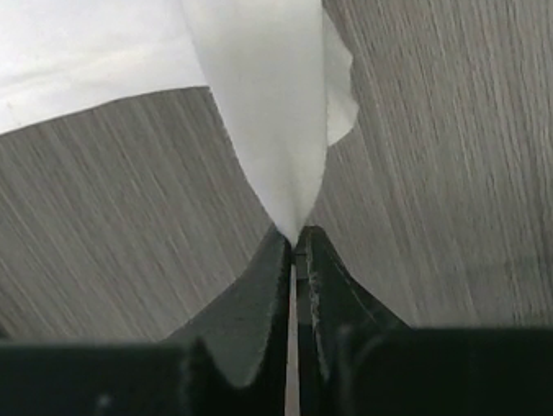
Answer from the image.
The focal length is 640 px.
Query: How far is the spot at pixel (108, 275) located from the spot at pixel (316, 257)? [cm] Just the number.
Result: 26.3
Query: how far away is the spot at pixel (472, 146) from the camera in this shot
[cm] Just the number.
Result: 28.1
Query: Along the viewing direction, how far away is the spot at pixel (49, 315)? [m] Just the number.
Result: 0.389
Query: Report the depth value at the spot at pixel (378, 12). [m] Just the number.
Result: 0.250
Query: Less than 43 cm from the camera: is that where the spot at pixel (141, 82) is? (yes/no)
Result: yes
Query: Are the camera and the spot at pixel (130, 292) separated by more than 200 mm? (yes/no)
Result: yes
